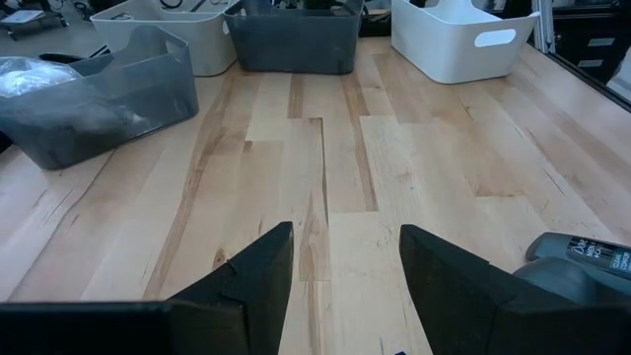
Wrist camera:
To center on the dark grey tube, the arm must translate right.
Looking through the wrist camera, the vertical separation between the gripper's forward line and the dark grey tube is 2.2 in down.
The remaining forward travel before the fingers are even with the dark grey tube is 2.2 in.
